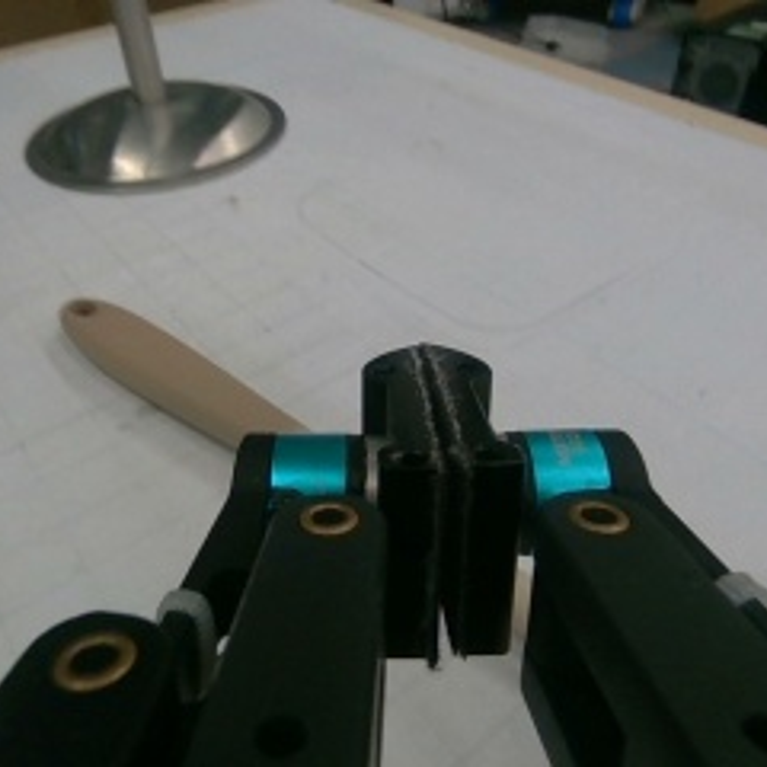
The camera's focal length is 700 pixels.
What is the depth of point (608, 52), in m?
2.44
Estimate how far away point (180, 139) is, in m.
0.38
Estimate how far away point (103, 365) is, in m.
0.24
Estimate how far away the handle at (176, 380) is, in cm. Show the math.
True size ≈ 2.1 cm
Edges: (161, 406), (194, 351)
Apparent size = √((194 − 161)² + (406 − 351)²) = 64 px
Depth = focal length × true size ÷ apparent size = 700 × 2.1 ÷ 64 = 23.0 cm
